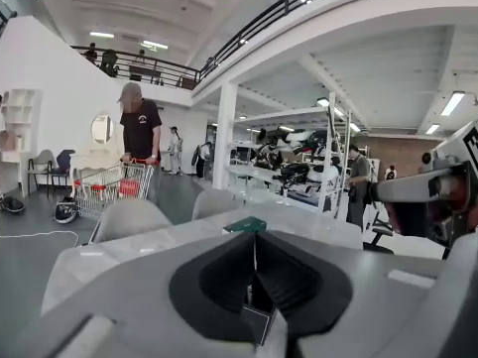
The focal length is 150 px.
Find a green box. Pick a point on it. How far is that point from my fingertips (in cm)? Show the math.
Where the fingertips would meet: pixel (265, 227), depth: about 11.0 cm
Green box: pixel (244, 225), depth: about 54.2 cm
Ahead = object depth - fingertip depth = 54.2 - 11.0 = 43.2 cm
Right of the fingertips: about -5.0 cm
Down from the fingertips: about 20.4 cm
Total distance = sqrt(ahead^2 + right^2 + down^2) = sqrt(43.2^2 + (-5.0)^2 + 20.4^2) = 48.0 cm
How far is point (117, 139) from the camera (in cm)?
241.4
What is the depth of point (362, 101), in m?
3.410
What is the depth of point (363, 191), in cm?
134.2
